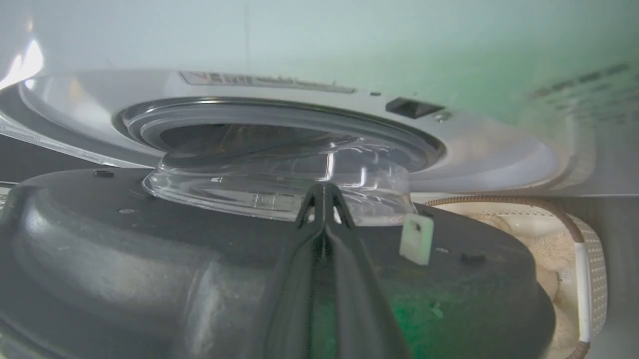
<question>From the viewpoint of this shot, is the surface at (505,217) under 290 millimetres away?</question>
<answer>no</answer>
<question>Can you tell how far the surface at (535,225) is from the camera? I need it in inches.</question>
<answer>16.4 inches</answer>
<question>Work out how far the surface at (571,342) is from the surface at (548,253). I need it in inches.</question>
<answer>5.3 inches</answer>
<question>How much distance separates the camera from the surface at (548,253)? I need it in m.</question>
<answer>0.391 metres</answer>
